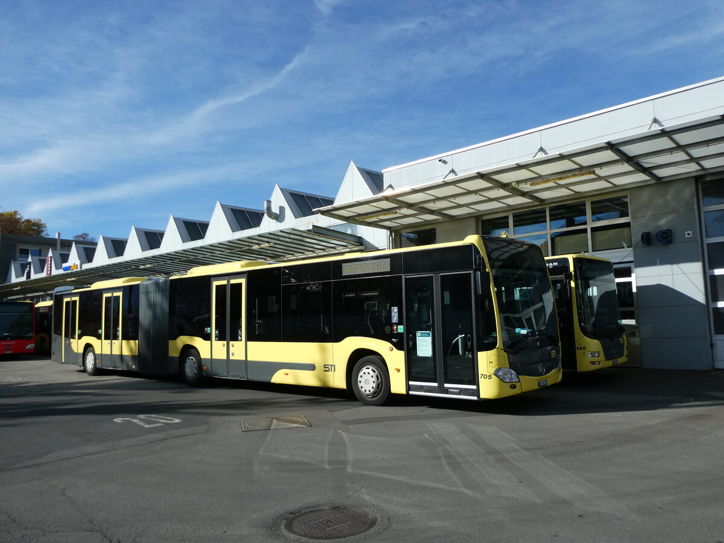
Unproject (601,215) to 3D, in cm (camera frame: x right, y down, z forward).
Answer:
(748, -176, 1644)

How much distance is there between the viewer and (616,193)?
16.0m

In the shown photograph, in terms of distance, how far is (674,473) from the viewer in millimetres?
5543

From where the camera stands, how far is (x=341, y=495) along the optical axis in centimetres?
513

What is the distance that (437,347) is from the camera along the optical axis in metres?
9.14

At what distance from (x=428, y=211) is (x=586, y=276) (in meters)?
6.54

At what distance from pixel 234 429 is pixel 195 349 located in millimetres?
5959

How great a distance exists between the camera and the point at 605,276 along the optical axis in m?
13.3

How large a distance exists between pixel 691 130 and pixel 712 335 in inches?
249

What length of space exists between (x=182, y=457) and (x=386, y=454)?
8.47 ft

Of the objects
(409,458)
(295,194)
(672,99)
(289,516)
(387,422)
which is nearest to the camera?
(289,516)

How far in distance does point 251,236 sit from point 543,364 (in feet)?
43.2

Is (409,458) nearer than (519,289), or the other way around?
(409,458)

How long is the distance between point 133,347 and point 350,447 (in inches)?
431

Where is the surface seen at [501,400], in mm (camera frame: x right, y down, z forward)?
(2808, 2602, 10562)

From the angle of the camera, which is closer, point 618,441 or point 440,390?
point 618,441

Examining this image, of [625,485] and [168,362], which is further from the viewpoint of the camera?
[168,362]

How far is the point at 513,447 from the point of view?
6754 millimetres

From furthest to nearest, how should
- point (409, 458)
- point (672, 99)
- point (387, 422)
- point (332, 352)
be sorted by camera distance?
point (672, 99), point (332, 352), point (387, 422), point (409, 458)

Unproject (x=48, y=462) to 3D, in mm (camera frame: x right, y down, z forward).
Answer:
(-3908, 2381, 6551)

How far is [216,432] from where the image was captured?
8117 millimetres

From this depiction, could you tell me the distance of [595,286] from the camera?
1286cm

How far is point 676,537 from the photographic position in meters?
3.92
